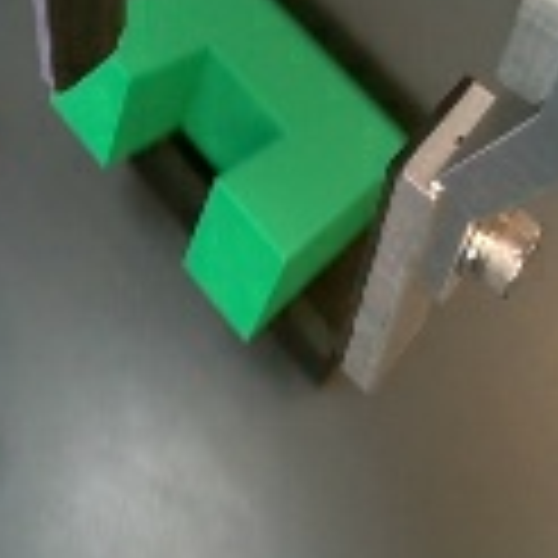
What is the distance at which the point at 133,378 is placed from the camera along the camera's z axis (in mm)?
304

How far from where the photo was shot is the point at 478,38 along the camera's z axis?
1.125 feet

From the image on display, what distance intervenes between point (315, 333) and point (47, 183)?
0.145m

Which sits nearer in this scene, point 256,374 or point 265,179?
point 265,179

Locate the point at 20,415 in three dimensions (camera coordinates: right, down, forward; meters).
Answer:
(-0.114, 0.045, 0.300)

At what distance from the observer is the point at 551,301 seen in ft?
1.036

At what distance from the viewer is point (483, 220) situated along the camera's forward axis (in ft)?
0.353

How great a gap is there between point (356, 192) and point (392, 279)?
0.146 meters

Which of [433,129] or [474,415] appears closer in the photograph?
[433,129]

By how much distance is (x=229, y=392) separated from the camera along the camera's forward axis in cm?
30.4

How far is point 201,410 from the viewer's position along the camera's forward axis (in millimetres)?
302

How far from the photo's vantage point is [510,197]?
0.336 feet

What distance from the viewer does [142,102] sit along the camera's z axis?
9.79 inches

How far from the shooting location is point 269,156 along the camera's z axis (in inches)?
9.67

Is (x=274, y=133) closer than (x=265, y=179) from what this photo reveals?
No

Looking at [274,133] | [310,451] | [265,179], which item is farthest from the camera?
[310,451]

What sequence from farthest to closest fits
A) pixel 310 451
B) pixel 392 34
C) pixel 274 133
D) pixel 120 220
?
pixel 392 34, pixel 120 220, pixel 310 451, pixel 274 133

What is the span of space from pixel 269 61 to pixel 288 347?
3.38 inches

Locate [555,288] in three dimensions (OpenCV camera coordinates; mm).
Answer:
(114, 3, 317)

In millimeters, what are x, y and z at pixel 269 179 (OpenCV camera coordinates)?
(-4, -24, 238)

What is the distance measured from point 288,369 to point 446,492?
2.89 inches

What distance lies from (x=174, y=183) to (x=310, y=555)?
12.5cm

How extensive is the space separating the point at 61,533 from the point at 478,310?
0.623ft
